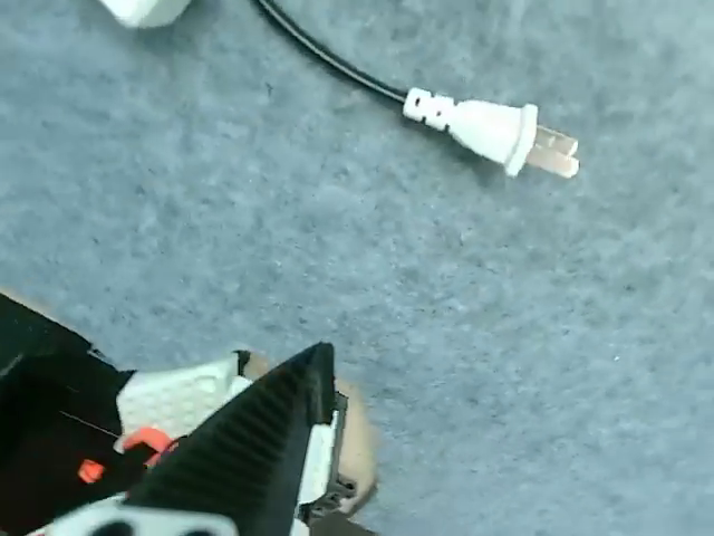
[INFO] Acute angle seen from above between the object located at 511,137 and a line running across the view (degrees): 22
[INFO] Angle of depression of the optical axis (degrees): 57
